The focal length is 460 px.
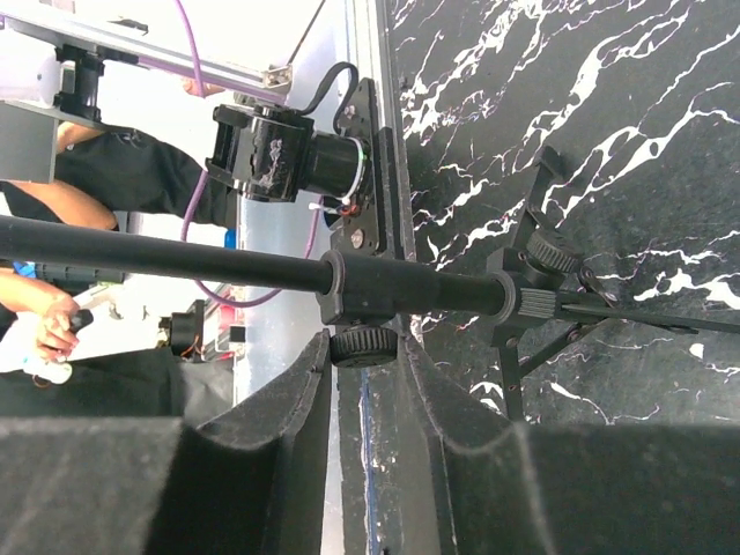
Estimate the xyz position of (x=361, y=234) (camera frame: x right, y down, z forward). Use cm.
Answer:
(-0.9, -4.8, 45.6)

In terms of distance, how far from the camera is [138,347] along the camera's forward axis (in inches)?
41.72

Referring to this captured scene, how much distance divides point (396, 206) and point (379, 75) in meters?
0.153

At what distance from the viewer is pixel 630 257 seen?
0.225 m

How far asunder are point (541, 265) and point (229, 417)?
142mm

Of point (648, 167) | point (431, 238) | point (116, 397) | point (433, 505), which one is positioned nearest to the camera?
point (433, 505)

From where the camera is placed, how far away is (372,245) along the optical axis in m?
0.440

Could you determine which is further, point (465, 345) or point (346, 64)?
point (346, 64)

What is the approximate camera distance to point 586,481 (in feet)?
0.102

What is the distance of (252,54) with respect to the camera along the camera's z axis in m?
0.729

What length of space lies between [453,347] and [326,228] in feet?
0.896

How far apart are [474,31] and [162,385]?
0.941m

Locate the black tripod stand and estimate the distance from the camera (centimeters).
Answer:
[208,260], 12.0 centimeters

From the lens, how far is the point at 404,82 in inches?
16.73

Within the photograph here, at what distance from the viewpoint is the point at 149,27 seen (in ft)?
2.223

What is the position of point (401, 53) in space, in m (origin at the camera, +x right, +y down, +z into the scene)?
(0.030, -0.220, 0.435)

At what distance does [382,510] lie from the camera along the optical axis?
15.80 inches

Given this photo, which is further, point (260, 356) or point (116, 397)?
point (116, 397)
